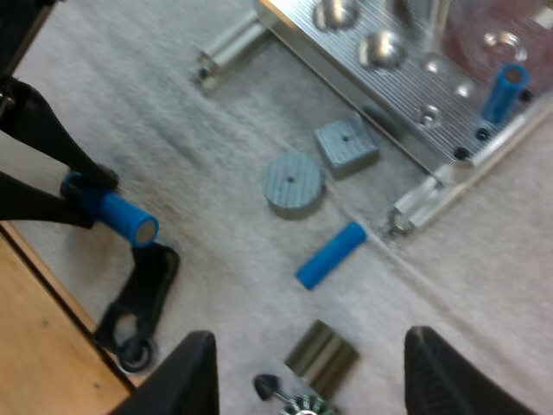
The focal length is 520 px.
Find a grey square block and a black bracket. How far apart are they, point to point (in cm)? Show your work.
Grey square block: at (348, 147), depth ≈ 42.3 cm
Black bracket: at (141, 300), depth ≈ 41.5 cm
Gap across the image ≈ 20.4 cm
Depth gap = 42.3 - 41.5 = 0.8 cm
Total distance = √(gap across the image² + depth gap²) = √(20.4² + 0.8²) = 20.4 cm
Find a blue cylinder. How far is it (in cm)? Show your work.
Position in the image: (331, 255)
Edges: (302, 282), (361, 227)
Span in the image = √((361 - 302)² + (282 - 227)²) = 81 px
True span ≈ 6.4 cm
Distance from the camera = focal length × true span / span in the image = 520 × 6.4 / 81 = 41.1 cm
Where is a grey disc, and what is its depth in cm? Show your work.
Position in the image: (295, 181)
Edges: (293, 151), (293, 220)
Span in the image = 220 - 151 = 69 px
True span ≈ 5.6 cm
Distance from the camera = focal length × true span / span in the image = 520 × 5.6 / 69 = 42.2 cm
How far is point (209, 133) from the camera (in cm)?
47.4
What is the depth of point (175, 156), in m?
0.470
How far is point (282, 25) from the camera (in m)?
0.449
